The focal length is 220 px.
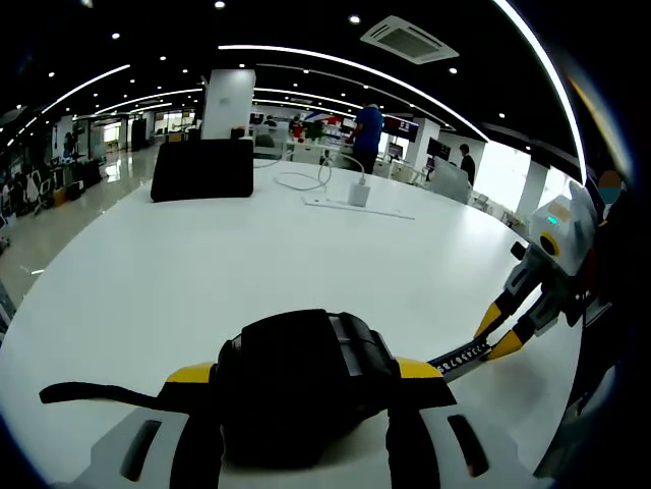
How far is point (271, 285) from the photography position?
217 mm

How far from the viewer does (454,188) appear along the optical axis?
1.448 m

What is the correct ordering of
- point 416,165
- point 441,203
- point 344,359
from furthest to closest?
point 416,165
point 441,203
point 344,359

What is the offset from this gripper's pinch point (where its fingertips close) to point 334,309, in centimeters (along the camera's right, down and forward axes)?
(1.7, -0.9, 8.9)

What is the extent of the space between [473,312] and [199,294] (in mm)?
333

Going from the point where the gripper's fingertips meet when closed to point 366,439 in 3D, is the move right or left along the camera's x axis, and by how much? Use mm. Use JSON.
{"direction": "right", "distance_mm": 32}

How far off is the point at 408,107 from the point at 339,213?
643.0 centimetres

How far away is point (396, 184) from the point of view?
965 mm

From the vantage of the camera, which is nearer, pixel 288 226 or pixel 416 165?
pixel 288 226

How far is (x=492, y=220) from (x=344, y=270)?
1.377m

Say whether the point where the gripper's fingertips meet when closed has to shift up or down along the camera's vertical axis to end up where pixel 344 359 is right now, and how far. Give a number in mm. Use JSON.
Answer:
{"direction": "up", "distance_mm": 24}

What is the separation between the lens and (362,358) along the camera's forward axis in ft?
0.240

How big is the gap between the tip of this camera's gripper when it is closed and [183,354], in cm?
10.4

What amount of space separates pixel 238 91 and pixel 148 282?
17.488 feet

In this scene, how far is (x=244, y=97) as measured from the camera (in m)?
3.738

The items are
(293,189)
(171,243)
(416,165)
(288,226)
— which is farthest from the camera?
(416,165)

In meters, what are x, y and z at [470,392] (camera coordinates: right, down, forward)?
(0.145, 0.123, 0.130)

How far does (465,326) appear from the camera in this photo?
206 mm

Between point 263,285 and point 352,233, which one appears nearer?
point 263,285

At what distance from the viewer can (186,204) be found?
0.356m

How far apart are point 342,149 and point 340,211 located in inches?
125.37

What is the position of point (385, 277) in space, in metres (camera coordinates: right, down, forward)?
(0.092, 0.025, 0.266)

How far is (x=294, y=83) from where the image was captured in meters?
4.375

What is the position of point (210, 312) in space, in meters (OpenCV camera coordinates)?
(-0.091, 0.048, 0.172)

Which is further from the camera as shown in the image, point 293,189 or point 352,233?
point 293,189

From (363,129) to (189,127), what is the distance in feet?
14.923

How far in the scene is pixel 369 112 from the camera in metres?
2.468
